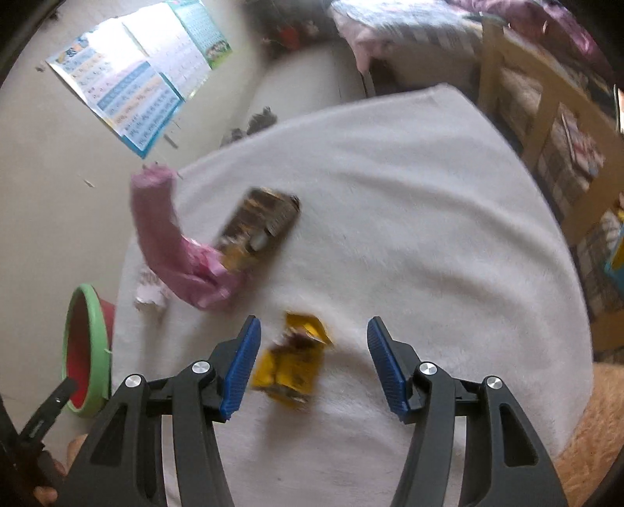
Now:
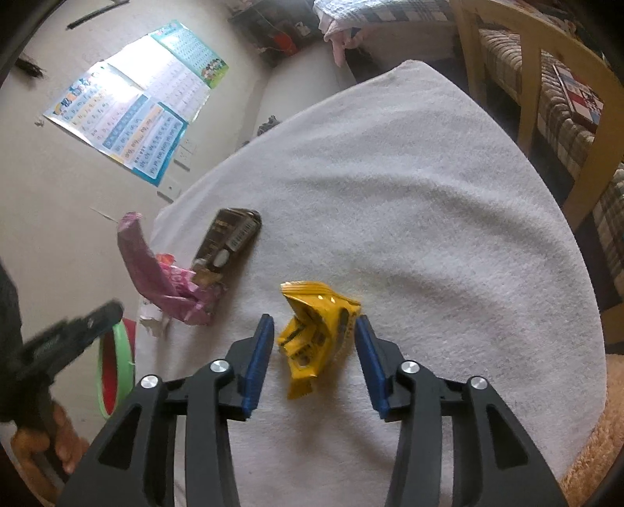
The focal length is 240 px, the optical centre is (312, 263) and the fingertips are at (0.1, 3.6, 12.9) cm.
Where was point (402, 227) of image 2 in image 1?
[449, 236]
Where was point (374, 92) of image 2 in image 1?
[414, 106]
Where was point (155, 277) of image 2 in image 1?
[171, 250]
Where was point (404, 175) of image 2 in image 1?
[449, 190]
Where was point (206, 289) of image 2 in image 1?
[233, 272]
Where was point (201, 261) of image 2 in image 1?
[232, 240]
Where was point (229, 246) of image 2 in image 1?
[268, 229]
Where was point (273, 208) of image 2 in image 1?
[315, 197]
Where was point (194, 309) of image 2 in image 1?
[214, 293]
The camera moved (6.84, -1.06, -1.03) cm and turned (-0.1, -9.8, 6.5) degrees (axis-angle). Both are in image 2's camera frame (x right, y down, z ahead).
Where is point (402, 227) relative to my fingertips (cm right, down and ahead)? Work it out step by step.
In image 1: (449, 236)
Lens distortion: too large to triangulate
Depth ≈ 15.2 cm
Right of the camera ≈ 6.0 cm
Down from the camera ≈ -2.4 cm
From the fingertips = (right, down, depth) - fingertips = (6.0, -2.4, 15.2) - (0.1, 3.6, 12.9) = (5.9, -6.0, 2.3) cm
If I closed now, would that point be between the fingertips? no
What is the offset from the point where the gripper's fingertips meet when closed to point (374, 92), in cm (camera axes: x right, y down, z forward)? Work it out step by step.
In image 1: (414, 106)
Lens distortion: too large to triangulate
Depth ≈ 21.3 cm
Right of the camera ≈ 7.0 cm
Down from the camera ≈ -19.3 cm
From the fingertips = (right, down, depth) - fingertips = (7.0, -19.3, 21.3) - (0.1, 3.6, 12.9) = (6.9, -22.9, 8.4) cm
If I closed now, would that point be between the fingertips? no
